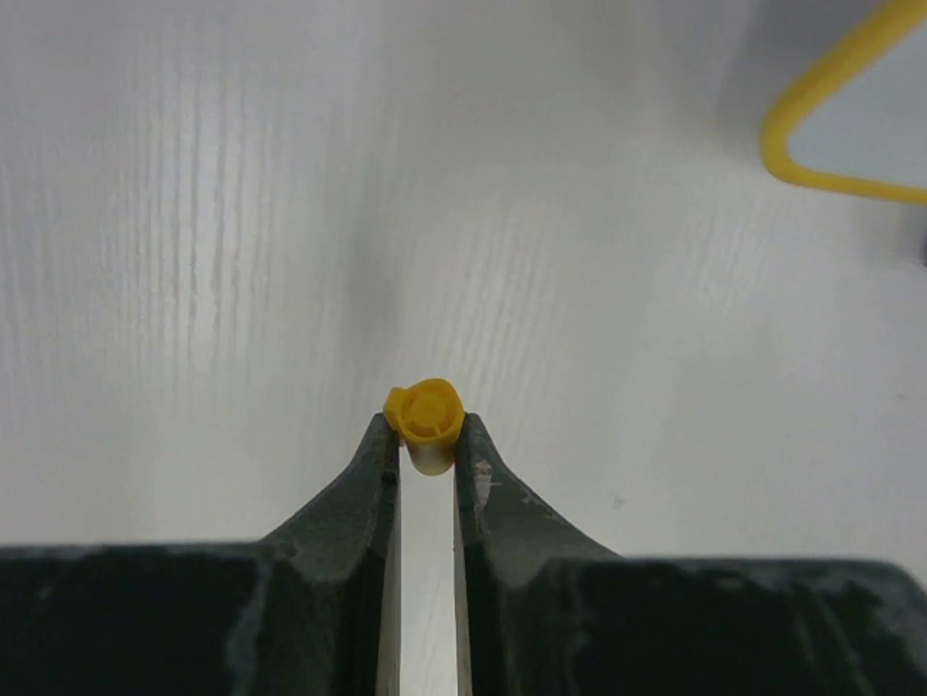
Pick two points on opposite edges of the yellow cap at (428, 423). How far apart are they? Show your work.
Real span: about 1.4 cm
Opposite edges: (402, 440), (461, 403)
Apparent span = sqrt((461 - 402)^2 + (440 - 403)^2) = 70 px
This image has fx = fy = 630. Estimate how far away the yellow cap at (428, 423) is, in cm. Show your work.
Distance from the camera = focal length * real span / apparent span = 630 * 1.4 / 70 = 12.6 cm
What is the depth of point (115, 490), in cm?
19.6
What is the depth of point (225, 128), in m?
0.16
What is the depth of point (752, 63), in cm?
17.6
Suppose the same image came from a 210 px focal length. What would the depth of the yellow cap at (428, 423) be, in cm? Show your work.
Distance from the camera = focal length * real span / apparent span = 210 * 1.4 / 70 = 4.2 cm
